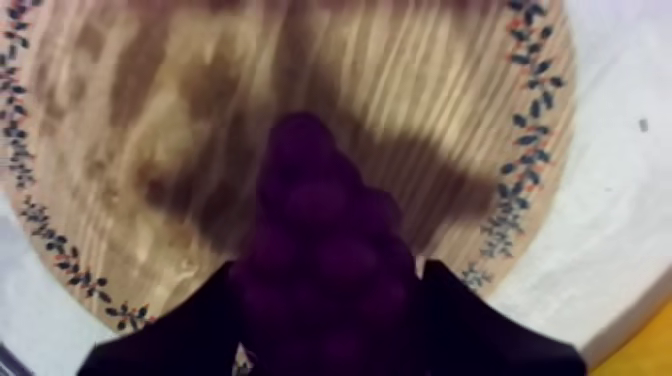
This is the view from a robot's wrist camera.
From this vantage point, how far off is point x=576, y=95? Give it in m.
Close to 0.164 m.
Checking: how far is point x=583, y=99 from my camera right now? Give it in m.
Roughly 0.164 m from the viewpoint.
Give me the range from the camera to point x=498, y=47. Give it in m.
Looks like 0.149 m.
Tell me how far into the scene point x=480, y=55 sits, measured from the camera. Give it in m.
About 0.151 m.
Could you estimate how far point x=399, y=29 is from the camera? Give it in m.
Approximately 0.151 m.
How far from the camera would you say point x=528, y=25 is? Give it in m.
Maybe 0.144 m.
